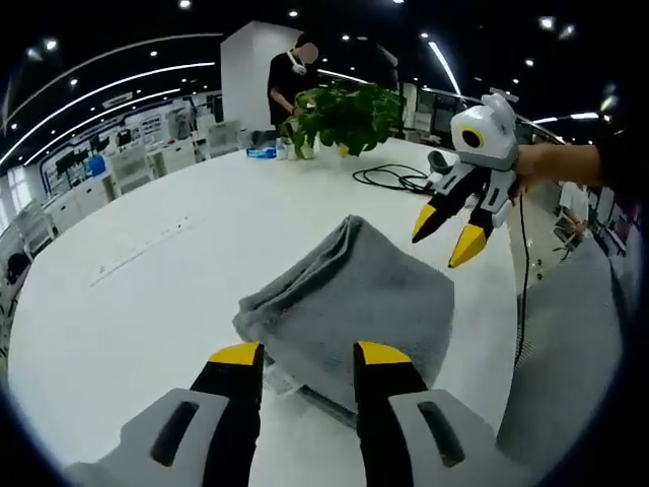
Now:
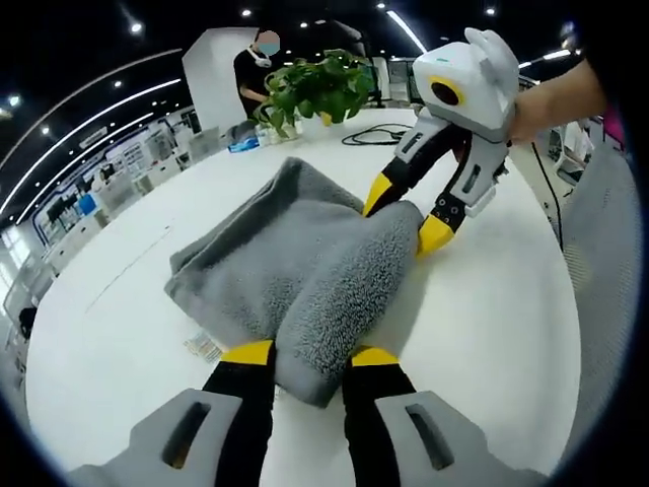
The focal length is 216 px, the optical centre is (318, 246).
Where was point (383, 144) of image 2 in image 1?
[391, 188]
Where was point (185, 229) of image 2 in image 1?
[197, 232]
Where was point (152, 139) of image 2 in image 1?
[174, 116]
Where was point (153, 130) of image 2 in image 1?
[176, 106]
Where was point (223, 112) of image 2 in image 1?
[249, 108]
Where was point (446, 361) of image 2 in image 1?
hidden
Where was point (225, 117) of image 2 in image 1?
[250, 114]
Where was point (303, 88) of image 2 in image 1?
[330, 116]
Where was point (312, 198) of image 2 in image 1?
moved
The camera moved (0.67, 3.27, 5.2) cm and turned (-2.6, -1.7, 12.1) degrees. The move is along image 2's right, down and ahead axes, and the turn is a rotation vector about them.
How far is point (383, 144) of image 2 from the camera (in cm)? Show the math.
In image 1: (391, 188)
Lens distortion: too large to triangulate
Depth by eye: about 47.6 cm
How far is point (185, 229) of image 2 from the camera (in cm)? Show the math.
In image 1: (197, 232)
Lens distortion: too large to triangulate
Depth by eye: about 31.0 cm
